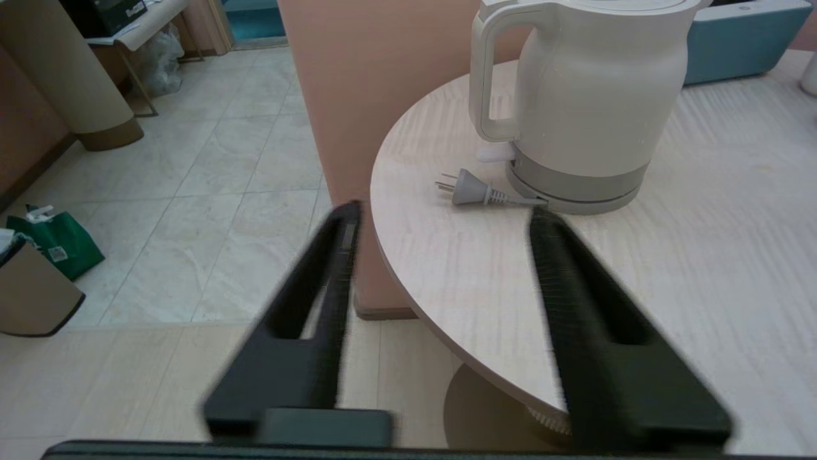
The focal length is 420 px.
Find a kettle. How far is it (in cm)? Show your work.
Location: (587, 108)
Endpoints: (470, 76), (665, 121)
Size in pixels = √((665 - 470)² + (121 - 76)²) = 200 px
Actual size ≈ 17.7 cm
Distance = focal length · actual size / size in pixels = 420 · 17.7 / 200 = 37.2 cm
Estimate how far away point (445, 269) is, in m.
0.38
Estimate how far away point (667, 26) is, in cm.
30.7
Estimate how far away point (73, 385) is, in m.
1.16
